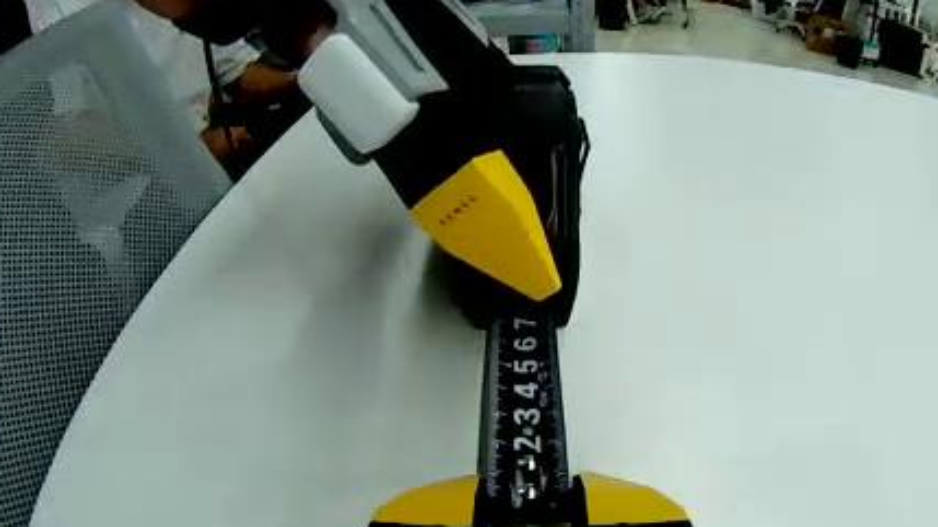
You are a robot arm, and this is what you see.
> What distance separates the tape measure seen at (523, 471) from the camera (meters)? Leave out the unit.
0.113
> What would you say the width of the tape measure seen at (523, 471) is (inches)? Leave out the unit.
0.9
